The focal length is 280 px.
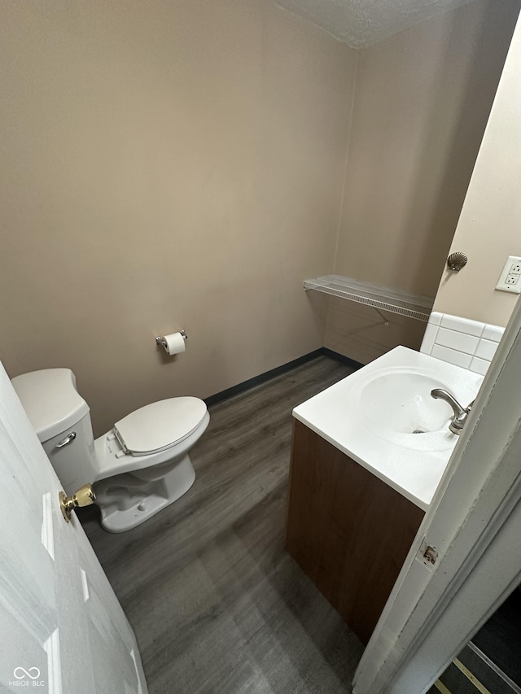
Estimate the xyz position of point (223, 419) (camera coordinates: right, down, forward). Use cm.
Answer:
(-27, 53, 204)

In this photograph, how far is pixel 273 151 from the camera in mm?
1727

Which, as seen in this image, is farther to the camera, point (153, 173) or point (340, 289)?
point (340, 289)

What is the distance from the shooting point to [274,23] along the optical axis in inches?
56.9

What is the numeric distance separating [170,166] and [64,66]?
0.47 m

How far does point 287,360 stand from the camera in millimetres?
2553

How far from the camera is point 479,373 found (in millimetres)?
1140

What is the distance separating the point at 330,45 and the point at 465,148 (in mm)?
1021

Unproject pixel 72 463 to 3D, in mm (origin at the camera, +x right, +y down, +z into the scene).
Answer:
(-695, 429, 1035)

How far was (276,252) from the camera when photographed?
2023 mm

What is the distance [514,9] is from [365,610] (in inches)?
103

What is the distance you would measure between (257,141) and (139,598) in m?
2.31

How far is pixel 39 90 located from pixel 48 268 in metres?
0.63

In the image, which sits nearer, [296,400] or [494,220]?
[494,220]

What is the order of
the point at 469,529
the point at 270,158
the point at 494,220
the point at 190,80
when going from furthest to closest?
the point at 270,158 → the point at 190,80 → the point at 494,220 → the point at 469,529

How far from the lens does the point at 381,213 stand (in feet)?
6.69

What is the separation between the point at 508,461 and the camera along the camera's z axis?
361 mm

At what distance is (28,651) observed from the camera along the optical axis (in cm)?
31

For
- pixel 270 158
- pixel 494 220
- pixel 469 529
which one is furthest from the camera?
pixel 270 158

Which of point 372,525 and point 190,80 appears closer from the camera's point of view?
point 372,525

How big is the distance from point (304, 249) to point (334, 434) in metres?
1.72

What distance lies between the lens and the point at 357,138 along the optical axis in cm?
201

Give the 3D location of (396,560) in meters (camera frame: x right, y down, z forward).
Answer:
(0.37, 0.58, 0.77)
